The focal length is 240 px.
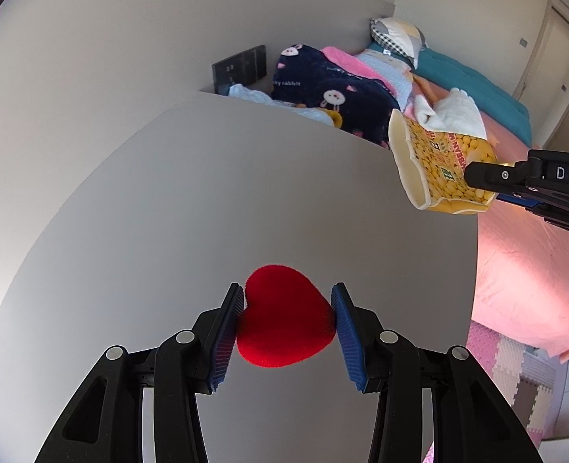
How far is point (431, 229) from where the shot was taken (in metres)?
0.235

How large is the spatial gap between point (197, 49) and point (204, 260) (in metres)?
0.365

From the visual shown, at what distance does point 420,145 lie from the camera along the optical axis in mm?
144

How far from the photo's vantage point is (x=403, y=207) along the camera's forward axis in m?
0.248

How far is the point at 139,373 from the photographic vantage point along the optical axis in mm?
62

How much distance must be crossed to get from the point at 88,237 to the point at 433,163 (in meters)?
0.330

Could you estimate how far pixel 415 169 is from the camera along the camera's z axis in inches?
5.03

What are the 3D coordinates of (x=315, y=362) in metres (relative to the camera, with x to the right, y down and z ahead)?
(0.023, 0.099, 0.165)

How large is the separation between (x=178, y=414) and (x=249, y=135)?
308 mm

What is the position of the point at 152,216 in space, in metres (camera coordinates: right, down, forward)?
(-0.135, -0.016, 0.227)

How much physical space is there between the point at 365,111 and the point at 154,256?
1.451 ft

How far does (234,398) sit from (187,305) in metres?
0.084

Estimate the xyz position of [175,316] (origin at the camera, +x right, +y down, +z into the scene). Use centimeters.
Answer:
(-8.9, 6.9, 17.7)

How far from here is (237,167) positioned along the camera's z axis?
0.878 feet

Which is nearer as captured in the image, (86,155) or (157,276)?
(157,276)

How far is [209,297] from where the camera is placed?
18.8 cm

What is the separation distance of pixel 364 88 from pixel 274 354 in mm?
514

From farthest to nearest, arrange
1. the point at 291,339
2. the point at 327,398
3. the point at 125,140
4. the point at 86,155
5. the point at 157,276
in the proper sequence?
the point at 125,140, the point at 86,155, the point at 157,276, the point at 327,398, the point at 291,339

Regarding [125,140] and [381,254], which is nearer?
[381,254]

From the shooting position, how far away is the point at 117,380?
0.050 metres

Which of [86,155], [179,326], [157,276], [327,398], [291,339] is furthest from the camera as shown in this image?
[86,155]

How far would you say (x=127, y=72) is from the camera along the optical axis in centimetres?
23.5

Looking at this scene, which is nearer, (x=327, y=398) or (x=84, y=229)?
(x=327, y=398)
